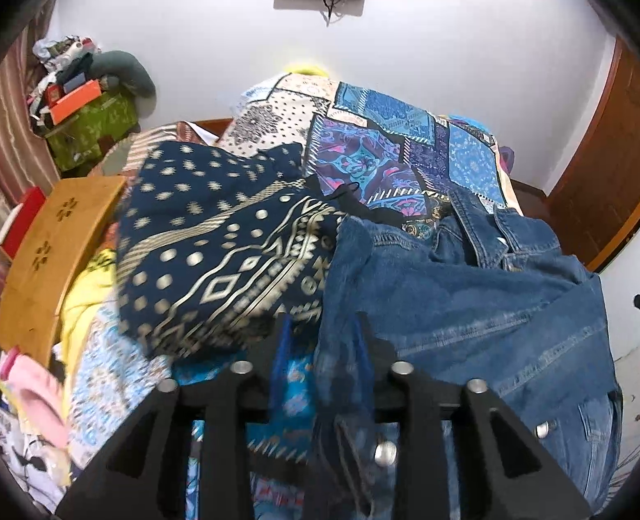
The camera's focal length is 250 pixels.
[INFO] the spot at pixel 212,390 depth (from camera) (millimetres): 64
[INFO] patchwork bedspread in view: True
[INFO] distance from the spot at pixel 450,340 to the spot at pixel 427,116 (millimetres): 562
[INFO] blue denim jacket pixel: 465,304
